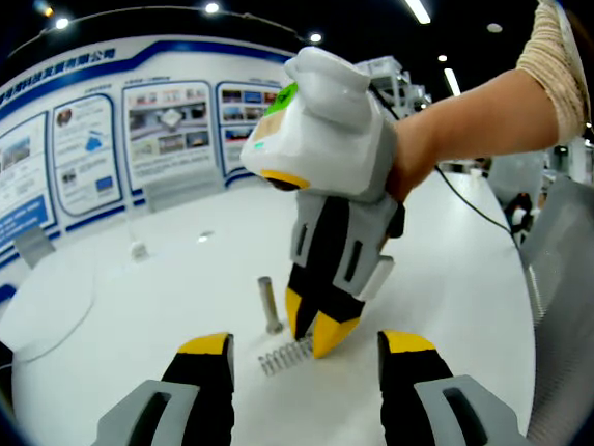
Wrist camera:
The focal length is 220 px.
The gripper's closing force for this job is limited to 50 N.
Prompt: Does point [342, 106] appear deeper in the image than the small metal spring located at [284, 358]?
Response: Nope.

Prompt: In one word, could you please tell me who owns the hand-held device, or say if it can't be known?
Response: Unknown

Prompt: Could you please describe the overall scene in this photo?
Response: A person's hand holds a white and grey gripper device with black and yellow fingers over a white table, where a few small items lie. Another pair of black and yellow-tipped fingers shows at the bottom edge of the view. Behind the table are display panels with pictures and text, under bright ceiling lights.

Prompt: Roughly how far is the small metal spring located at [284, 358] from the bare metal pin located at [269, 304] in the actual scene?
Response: 4.9 cm.

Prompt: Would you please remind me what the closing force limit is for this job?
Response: 50 N

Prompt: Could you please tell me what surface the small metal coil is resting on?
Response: On the white table.

